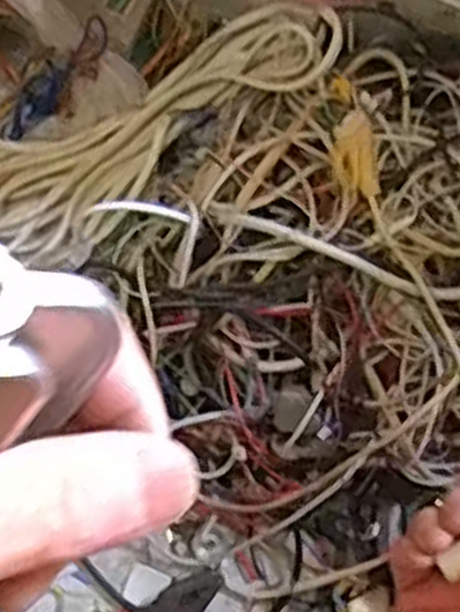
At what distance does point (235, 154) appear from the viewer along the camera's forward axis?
2.227 ft

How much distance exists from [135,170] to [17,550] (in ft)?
1.804

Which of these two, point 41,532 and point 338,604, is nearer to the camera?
point 41,532

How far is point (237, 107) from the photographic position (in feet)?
2.244

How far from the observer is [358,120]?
0.638 metres

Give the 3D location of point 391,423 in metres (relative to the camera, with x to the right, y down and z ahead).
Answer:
(0.113, 0.082, 0.671)

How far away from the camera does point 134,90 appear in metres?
0.706

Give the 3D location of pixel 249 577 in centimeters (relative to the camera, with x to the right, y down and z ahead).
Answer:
(1.3, 19.9, 68.9)

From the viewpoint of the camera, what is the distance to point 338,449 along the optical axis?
26.60 inches

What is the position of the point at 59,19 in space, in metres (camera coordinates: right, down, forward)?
(-0.122, -0.207, 0.653)

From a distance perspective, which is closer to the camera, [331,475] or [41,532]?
[41,532]

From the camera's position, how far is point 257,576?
68.8 centimetres

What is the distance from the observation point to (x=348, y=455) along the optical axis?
0.677 meters

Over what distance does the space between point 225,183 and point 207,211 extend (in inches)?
1.02

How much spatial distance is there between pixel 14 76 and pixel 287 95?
0.766 ft

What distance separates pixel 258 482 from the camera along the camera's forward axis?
677 millimetres

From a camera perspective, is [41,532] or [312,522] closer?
[41,532]

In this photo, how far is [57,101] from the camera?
2.373 ft

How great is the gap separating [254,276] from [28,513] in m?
0.487

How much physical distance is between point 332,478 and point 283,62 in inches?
11.88

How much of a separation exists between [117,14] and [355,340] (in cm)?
29.7
